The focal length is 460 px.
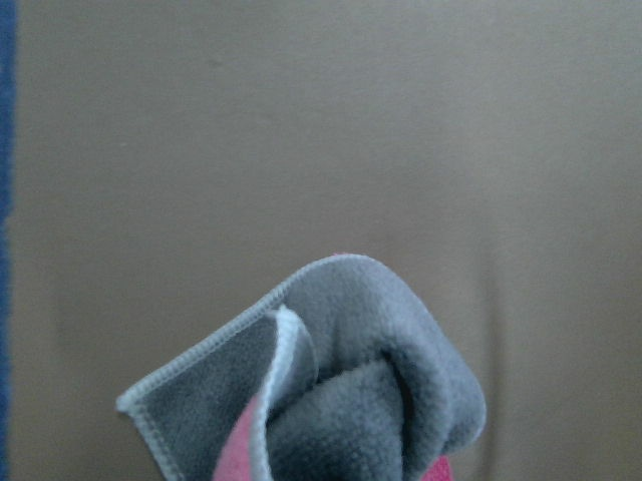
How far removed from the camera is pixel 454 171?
18.3cm

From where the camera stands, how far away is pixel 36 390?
178 millimetres

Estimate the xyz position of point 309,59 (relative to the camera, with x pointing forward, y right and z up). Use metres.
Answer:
(0.179, -0.005, 0.069)

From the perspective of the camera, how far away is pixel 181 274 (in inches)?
7.07

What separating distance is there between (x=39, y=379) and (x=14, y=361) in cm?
1.2

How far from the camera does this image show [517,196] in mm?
185

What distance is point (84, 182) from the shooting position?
0.177 m

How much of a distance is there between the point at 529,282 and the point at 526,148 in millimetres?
53

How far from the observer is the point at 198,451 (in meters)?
0.147

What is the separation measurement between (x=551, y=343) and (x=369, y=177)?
10.0 centimetres

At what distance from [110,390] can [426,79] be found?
0.172 metres

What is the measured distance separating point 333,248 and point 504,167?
0.246 feet

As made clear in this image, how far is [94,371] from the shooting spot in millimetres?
179

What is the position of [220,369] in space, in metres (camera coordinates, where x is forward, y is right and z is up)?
(0.160, -0.035, -0.045)

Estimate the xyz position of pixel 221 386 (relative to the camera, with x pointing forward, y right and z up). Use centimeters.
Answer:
(15.6, -3.4, -5.0)

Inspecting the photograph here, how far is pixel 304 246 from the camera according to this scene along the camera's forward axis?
0.595 feet

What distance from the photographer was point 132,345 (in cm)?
18.0

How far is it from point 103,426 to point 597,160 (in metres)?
0.221
